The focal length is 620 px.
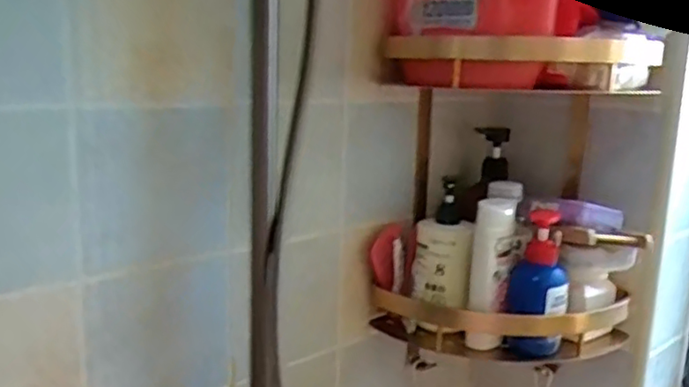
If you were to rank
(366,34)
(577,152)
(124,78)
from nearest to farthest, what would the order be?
1. (124,78)
2. (366,34)
3. (577,152)

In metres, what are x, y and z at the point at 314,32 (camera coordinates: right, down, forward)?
(-0.029, -0.158, 0.607)

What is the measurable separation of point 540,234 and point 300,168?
28.7cm

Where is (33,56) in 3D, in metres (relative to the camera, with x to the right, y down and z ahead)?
(-0.299, -0.131, 0.596)

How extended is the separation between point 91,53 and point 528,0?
0.425 metres

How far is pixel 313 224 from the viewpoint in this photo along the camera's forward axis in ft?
2.162

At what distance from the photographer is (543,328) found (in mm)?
756

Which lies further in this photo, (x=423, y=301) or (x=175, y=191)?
(x=423, y=301)

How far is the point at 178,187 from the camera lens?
58.3cm

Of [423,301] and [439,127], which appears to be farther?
[439,127]

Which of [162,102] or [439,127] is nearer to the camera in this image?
[162,102]

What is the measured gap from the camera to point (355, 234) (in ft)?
2.450

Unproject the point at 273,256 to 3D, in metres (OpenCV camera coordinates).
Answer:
(-0.069, 0.061, 0.599)

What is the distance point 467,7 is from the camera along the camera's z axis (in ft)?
2.081

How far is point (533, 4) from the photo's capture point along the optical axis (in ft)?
2.073

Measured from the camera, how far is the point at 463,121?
0.846 m

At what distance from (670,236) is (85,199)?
0.654 m

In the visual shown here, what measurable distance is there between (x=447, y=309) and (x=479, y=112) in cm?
28.0

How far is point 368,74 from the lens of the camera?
0.724m

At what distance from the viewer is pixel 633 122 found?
2.423 ft

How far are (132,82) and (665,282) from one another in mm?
657

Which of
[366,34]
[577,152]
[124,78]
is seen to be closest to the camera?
[124,78]

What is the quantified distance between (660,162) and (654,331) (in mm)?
214
